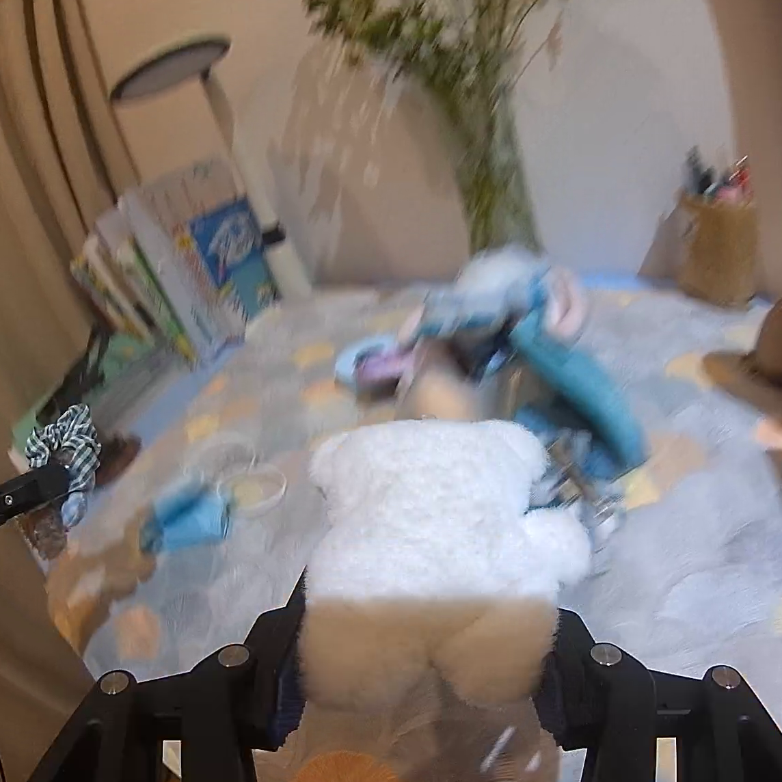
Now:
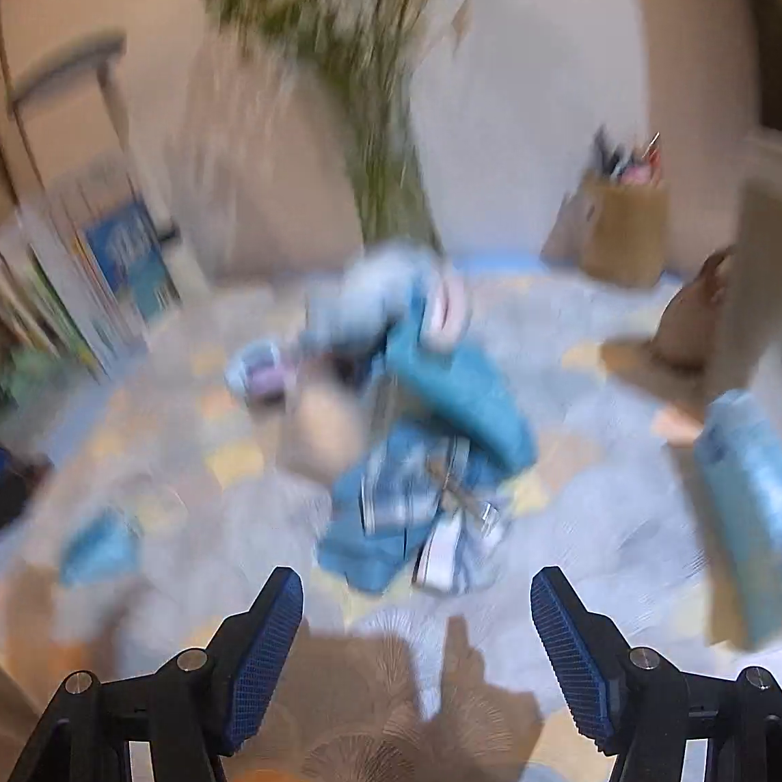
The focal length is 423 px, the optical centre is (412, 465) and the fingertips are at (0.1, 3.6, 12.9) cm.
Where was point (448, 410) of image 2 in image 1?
[572, 395]
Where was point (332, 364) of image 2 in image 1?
[451, 351]
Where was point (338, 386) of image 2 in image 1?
[457, 372]
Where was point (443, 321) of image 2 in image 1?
[563, 315]
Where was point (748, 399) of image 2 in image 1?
out of view
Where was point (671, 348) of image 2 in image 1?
[768, 361]
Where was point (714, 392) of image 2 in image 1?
out of view
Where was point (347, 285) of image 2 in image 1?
[463, 281]
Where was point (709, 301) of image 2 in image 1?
out of view
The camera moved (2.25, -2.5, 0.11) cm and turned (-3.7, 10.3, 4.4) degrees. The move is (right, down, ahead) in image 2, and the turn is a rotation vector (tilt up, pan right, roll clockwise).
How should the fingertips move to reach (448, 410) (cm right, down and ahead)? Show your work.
Same point in image 1: (572, 395)
Lens distortion: too large to triangulate
Depth ≈ 19.8 cm
Right of the camera = (x - centre x) · depth / focal length = (448 - 412) · 19.8 / 423 = 1.7 cm
Down from the camera = (y - centre y) · depth / focal length = (410 - 465) · 19.8 / 423 = -2.6 cm
Offset = (right, down, depth) - fingertips = (1.7, -2.6, 19.8) - (0.1, 3.6, 12.9) = (1.6, -6.2, 6.9) cm
If I closed now, would that point be between the fingertips? no
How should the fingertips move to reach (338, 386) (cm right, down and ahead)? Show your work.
Same point in image 1: (457, 372)
Lens distortion: small
Corrected for the turn = (457, 372) rotated by (3.7, -10.3, -4.4) degrees = (372, 343)
Parallax in y = 343 - 386 = -43 px
Pixels from centre = 343 - 465 = -122 px
Depth = (focal length · move down - pixels from centre · move ahead) / parallax = (423 · (-2.5) - (-122) · 0.11) / (-43) = (-1057.5 - (-13.42)) / (-43) = -1044.08 / (-43) = 24.3 cm
Right of the camera ≈ -4.4 cm
Down from the camera ≈ -4.7 cm
Offset = (right, down, depth) - fingertips = (-4.4, -4.7, 24.3) - (0.1, 3.6, 12.9) = (-4.5, -8.3, 11.4) cm
If I closed now, would that point be between the fingertips? no
